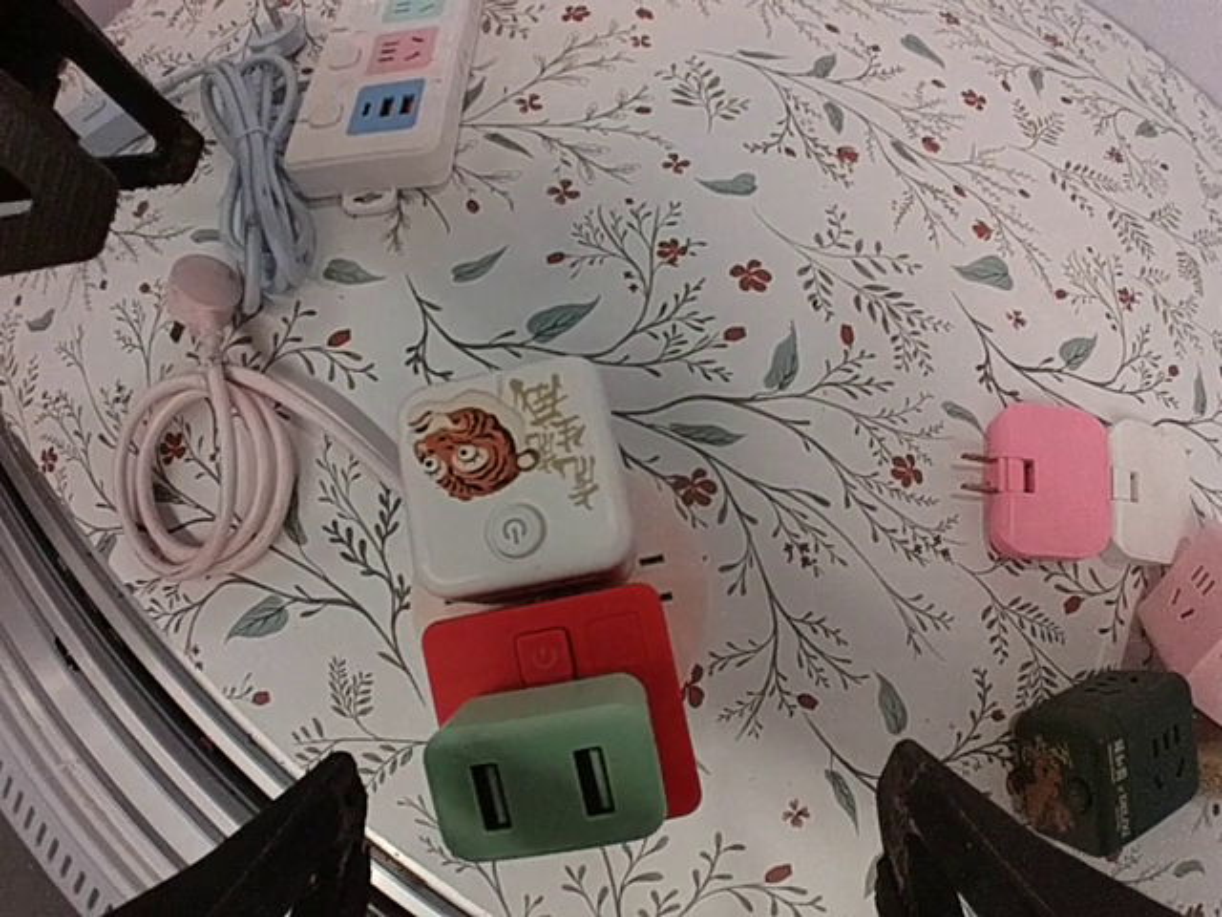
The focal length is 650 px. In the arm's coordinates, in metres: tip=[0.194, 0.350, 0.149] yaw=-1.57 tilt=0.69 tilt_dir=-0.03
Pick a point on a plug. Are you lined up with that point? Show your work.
Plug: pixel (548, 768)
Where the gripper would land if lowered vertically: (620, 782)
Error right in the image ≈ -0.012 m
Error up in the image ≈ 0.003 m
Image right, in the arm's axes = (cos(yaw), sin(yaw)) = (cos(-1.57), sin(-1.57)) = (0.001, -1.000)
Image up, in the arm's axes = (-sin(yaw), cos(yaw)) = (1.000, 0.001)
Move = error right × image right + error up × image up = -0.012 × (0.001, -1.000) + 0.003 × (1.000, 0.001) = (0.003, 0.012) m
Goal = tip + move = (0.194, 0.350) + (0.003, 0.012) = (0.197, 0.362) m
Length of the move = √(0.003² + 0.012²) = 0.012 m
Lined up (within 0.02 m)? 0.012 < 0.02, so yes
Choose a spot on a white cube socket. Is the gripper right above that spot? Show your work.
White cube socket: pixel (516, 488)
Where the gripper would land if lowered vertically: (620, 782)
Error right in the image ≈ -0.023 m
Error up in the image ≈ 0.061 m
Image right, in the arm's axes = (cos(yaw), sin(yaw)) = (cos(-1.57), sin(-1.57)) = (0.001, -1.000)
Image up, in the arm's axes = (-sin(yaw), cos(yaw)) = (1.000, 0.001)
Move = error right × image right + error up × image up = -0.023 × (0.001, -1.000) + 0.061 × (1.000, 0.001) = (0.061, 0.023) m
Goal = tip + move = (0.194, 0.350) + (0.061, 0.023) = (0.255, 0.373) m
Length of the move = √(0.061² + 0.023²) = 0.065 m
Lined up (within 0.02 m)? 0.065 ≥ 0.02, so no
